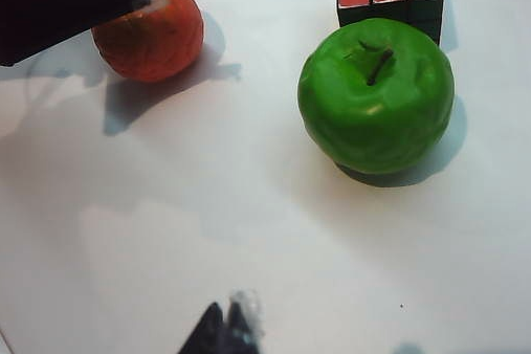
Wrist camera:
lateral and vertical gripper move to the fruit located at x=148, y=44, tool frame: 7.2 centimetres to the left, 2.9 centimetres down
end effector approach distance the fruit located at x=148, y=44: 21.2 centimetres
